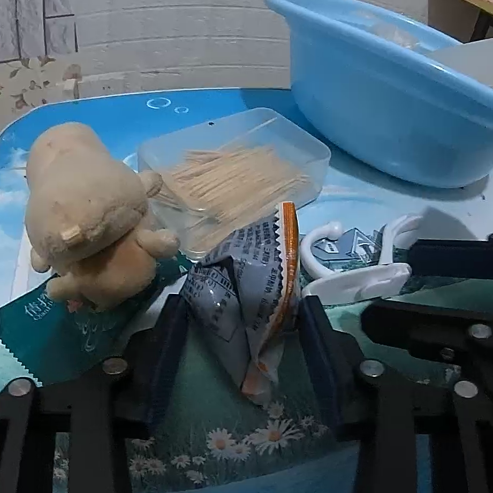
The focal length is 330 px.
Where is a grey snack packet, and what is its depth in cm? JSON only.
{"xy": [240, 291], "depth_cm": 10.3}
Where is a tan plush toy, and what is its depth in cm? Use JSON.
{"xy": [88, 221], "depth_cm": 7.5}
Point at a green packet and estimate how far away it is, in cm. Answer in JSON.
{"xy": [58, 340], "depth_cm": 10.0}
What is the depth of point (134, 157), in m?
0.198
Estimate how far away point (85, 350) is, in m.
0.098
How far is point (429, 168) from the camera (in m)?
0.185
